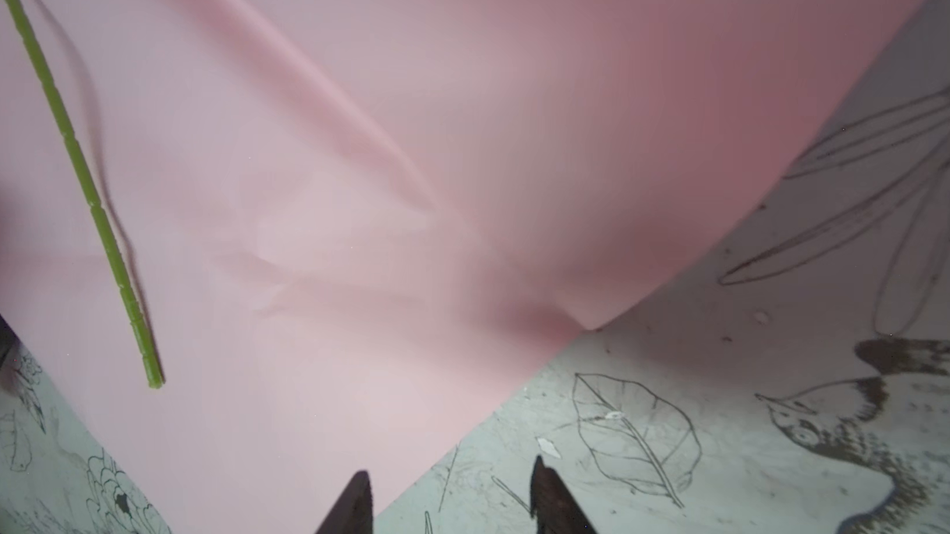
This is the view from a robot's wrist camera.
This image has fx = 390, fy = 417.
Which thirds line could the leaf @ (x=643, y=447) reach without crossing the centre of the frame: left or right? right
If the leaf gets towed away from the middle of the image, which side goes first, left or right? right
